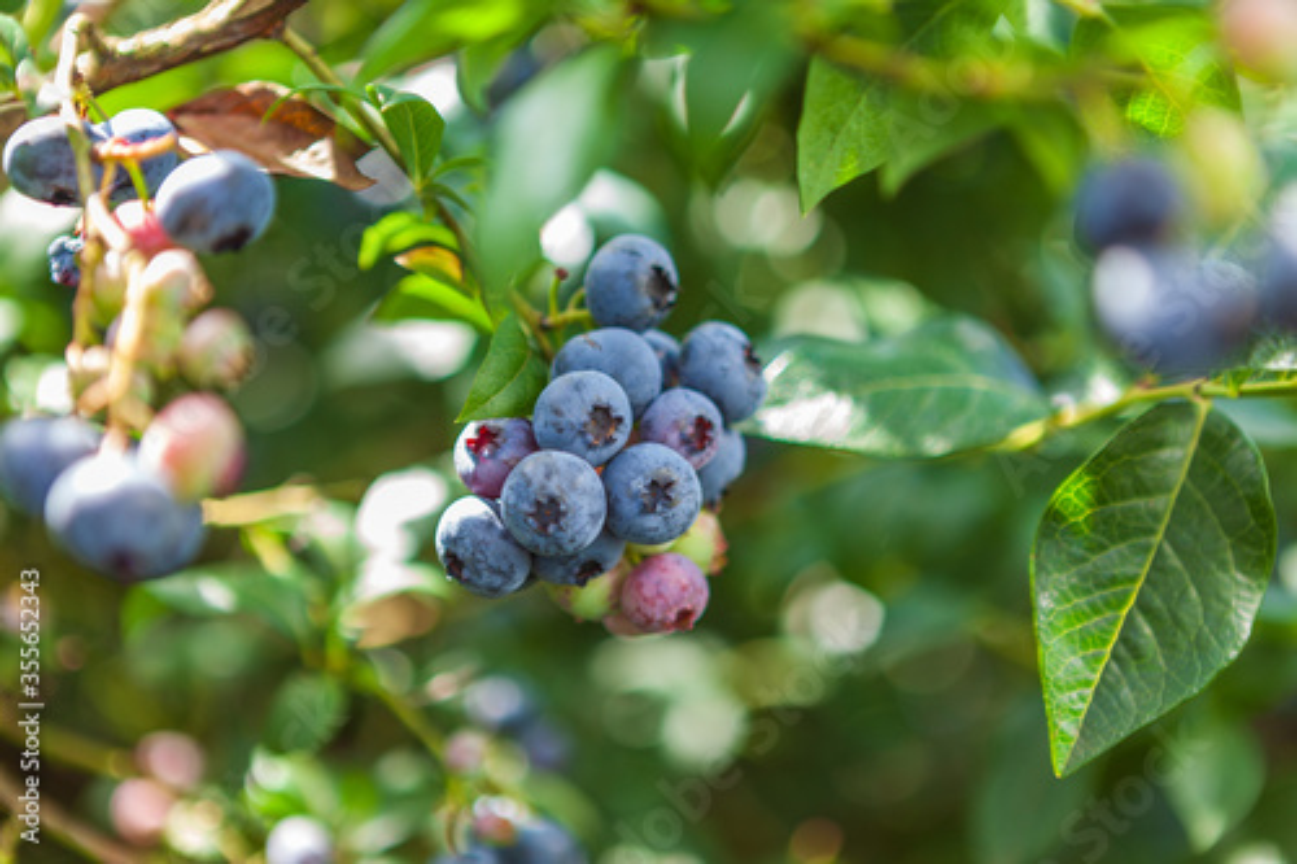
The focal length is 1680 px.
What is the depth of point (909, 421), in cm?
24.8
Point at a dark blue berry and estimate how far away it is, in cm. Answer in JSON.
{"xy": [553, 504], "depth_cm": 19.4}
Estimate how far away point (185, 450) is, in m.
0.170
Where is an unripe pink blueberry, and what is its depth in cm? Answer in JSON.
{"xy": [195, 447], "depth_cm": 17.0}
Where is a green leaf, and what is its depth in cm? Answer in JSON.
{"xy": [1147, 574], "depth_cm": 22.3}
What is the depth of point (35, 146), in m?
0.199
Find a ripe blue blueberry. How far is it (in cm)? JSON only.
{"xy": [123, 520], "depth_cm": 16.7}
